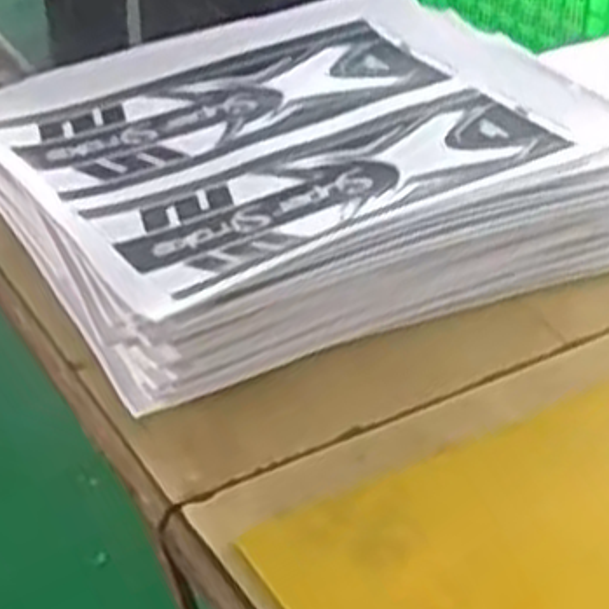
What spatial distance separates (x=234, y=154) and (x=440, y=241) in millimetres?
134

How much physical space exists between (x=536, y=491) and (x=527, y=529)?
0.086 feet

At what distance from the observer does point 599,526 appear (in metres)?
0.542

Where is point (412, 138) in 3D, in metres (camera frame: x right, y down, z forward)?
(0.062, -0.094, 0.726)

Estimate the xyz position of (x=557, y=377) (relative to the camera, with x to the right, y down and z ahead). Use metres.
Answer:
(0.133, 0.038, 0.661)

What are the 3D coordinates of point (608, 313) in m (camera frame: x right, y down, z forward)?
(0.168, 0.005, 0.696)

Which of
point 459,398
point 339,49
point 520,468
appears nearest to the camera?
point 520,468

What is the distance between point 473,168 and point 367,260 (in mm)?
98

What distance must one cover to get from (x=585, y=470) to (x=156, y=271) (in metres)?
0.222

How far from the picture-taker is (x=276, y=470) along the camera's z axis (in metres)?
0.599

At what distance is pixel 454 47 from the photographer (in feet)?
2.636

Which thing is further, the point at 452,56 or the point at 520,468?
the point at 452,56

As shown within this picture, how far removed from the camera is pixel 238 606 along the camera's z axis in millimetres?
546

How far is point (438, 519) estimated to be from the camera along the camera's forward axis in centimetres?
54.8

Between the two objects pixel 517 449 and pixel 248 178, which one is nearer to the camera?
pixel 517 449

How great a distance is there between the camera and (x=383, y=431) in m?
0.620

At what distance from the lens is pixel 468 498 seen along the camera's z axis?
1.819ft

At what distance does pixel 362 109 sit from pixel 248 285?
7.52 inches

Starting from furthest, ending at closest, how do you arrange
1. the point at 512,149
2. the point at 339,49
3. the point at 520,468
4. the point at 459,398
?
the point at 339,49
the point at 512,149
the point at 459,398
the point at 520,468

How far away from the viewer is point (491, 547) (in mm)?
528

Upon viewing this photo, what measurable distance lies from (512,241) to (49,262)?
25.0cm

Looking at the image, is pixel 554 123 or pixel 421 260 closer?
pixel 421 260

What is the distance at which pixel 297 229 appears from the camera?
647 millimetres
